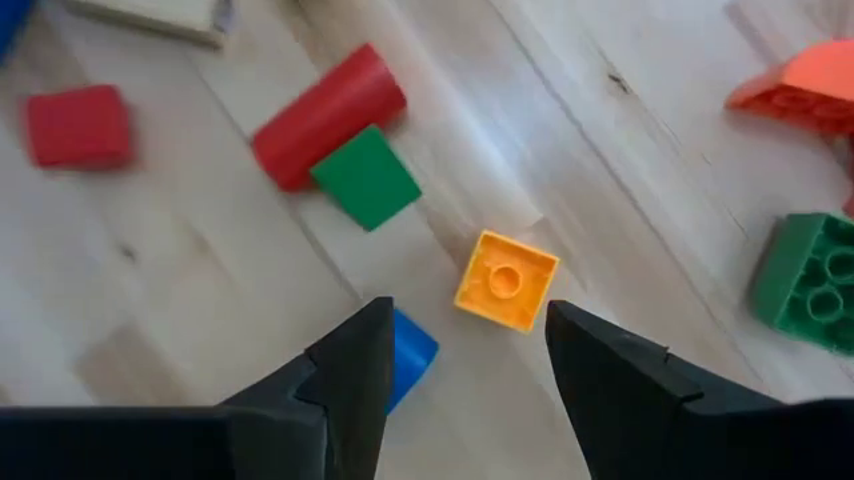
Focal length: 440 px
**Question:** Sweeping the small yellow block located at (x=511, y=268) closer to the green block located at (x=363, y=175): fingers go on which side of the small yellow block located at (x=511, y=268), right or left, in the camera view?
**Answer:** right

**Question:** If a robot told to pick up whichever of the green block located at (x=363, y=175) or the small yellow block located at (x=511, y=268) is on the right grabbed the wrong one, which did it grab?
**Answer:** the green block

